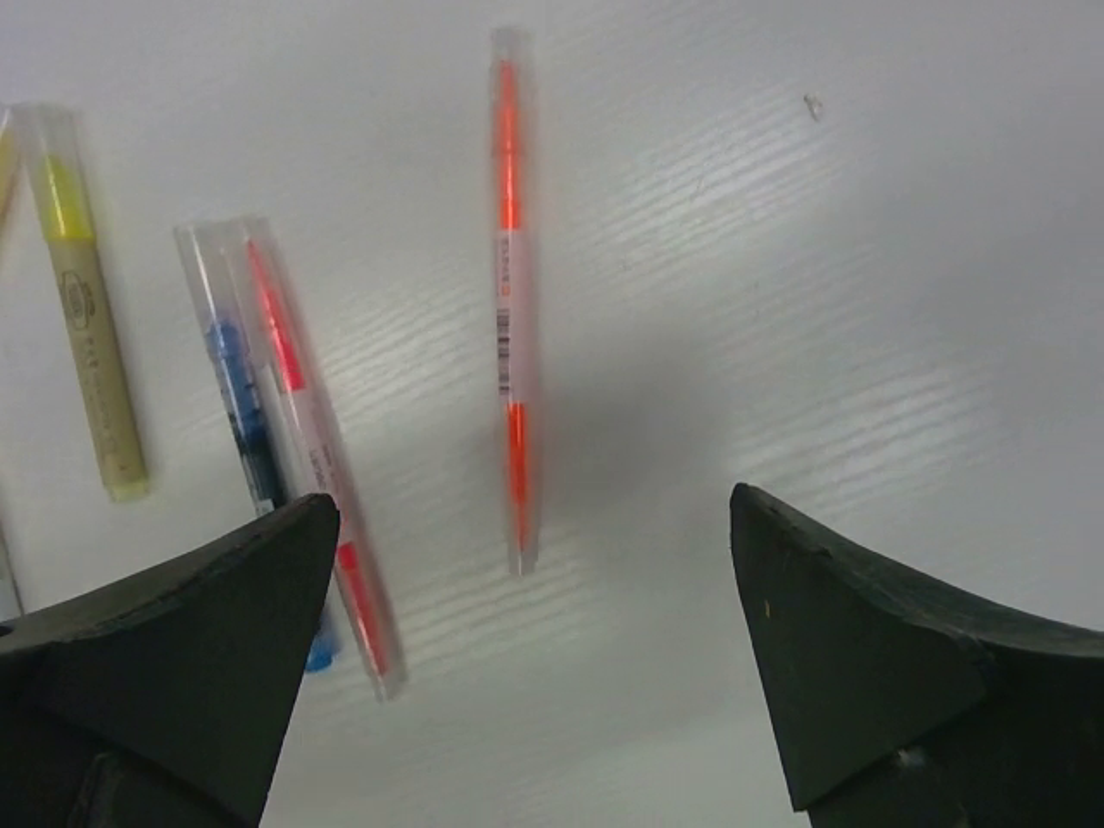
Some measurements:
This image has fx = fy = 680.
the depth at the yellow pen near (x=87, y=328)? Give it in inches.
Approx. 8 in.
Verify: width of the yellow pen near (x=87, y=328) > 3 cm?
No.
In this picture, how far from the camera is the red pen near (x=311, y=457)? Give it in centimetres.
Approx. 20 cm.
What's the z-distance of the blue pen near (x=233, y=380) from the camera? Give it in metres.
Approx. 0.20 m.
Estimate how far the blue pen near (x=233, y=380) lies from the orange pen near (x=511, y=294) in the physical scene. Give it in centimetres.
Approx. 9 cm.
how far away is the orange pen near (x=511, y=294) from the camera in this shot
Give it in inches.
Approx. 8 in.
